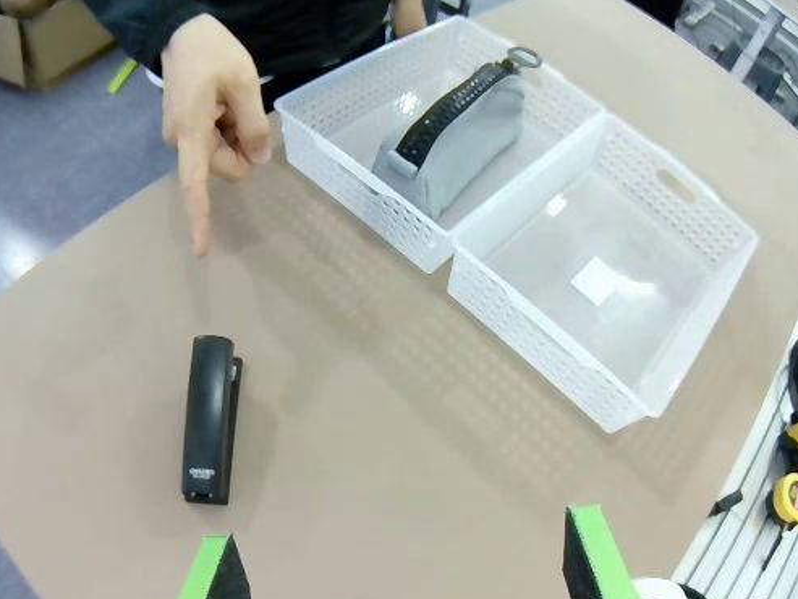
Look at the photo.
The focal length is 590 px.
1. Compared with 0.02 meters, is the black stapler wider? Answer yes or no.
yes
2. Compared with the black stapler, which side is the grey pouch on in the image, left or right?
right
3. Which is it in the photo: is the grey pouch up or down from the black stapler?
up
